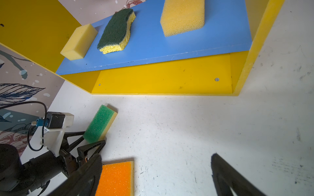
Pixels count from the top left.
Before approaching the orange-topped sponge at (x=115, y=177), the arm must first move 9.6 cm to the left and 19.4 cm down.
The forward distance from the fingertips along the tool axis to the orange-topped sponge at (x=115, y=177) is 9.1 cm.
